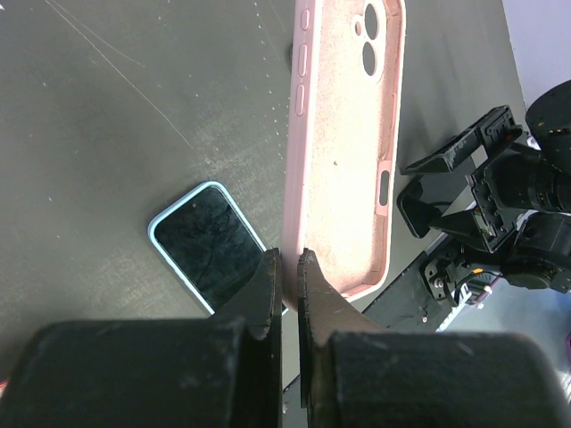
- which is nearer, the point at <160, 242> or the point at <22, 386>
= point at <22, 386>
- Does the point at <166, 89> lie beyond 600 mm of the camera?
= No.
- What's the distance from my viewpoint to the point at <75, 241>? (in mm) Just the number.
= 261
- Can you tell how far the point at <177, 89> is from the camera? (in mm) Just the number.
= 289
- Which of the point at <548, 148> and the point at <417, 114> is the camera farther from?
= point at <417, 114>
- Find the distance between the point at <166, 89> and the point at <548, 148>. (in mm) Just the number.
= 309
